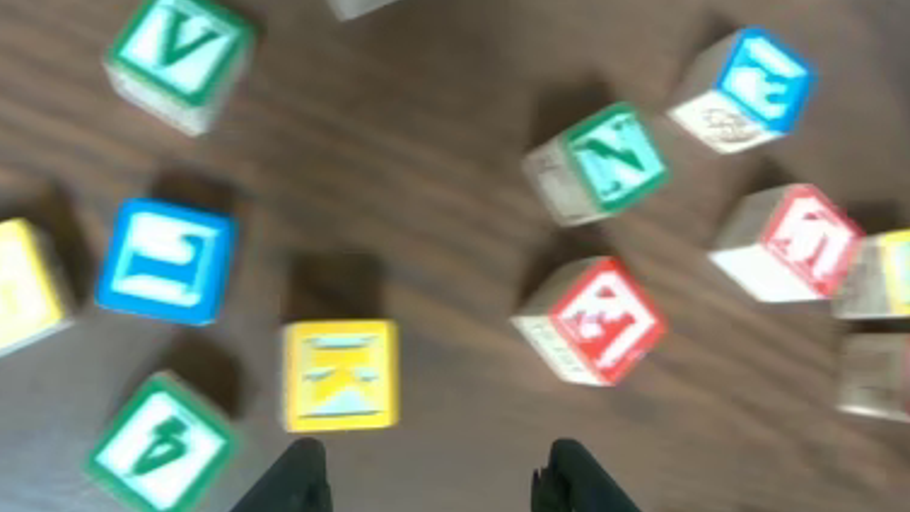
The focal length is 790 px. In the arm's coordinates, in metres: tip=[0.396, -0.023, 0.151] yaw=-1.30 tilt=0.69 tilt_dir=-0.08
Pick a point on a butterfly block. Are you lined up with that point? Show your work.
Butterfly block: at (162, 452)
Where the gripper would land if lowered vertically: (298, 411)
Gap right in the image ≈ -0.035 m
Gap up in the image ≈ -0.010 m
Image right, in the arm's axes = (cos(yaw), sin(yaw)) = (cos(-1.30), sin(-1.30)) = (0.267, -0.964)
Image up, in the arm's axes = (-sin(yaw), cos(yaw)) = (0.964, 0.267)
Move = gap right · image right + gap up · image up = -0.035 · (0.267, -0.964) + (-0.010) · (0.964, 0.267) = (-0.019, 0.031) m
Goal = tip + move = (0.396, -0.023) + (-0.019, 0.031) = (0.377, 0.008) m
Length of the move = √((-0.019)² + 0.031²) = 0.036 m
Lined up (within 0.02 m)? 0.036 ≥ 0.02, so no
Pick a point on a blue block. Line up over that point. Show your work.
Blue block: at (162, 281)
Where the gripper would land if lowered vertically: (298, 411)
Gap right in the image ≈ -0.038 m
Gap up in the image ≈ 0.035 m
Image right, in the arm's axes = (cos(yaw), sin(yaw)) = (cos(-1.30), sin(-1.30)) = (0.267, -0.964)
Image up, in the arm's axes = (-sin(yaw), cos(yaw)) = (0.964, 0.267)
Move = gap right · image right + gap up · image up = -0.038 · (0.267, -0.964) + 0.035 · (0.964, 0.267) = (0.024, 0.046) m
Goal = tip + move = (0.396, -0.023) + (0.024, 0.046) = (0.420, 0.023) m
Length of the move = √(0.024² + 0.046²) = 0.052 m
Lined up to begin with (within 0.02 m)? 0.052 ≥ 0.02, so no
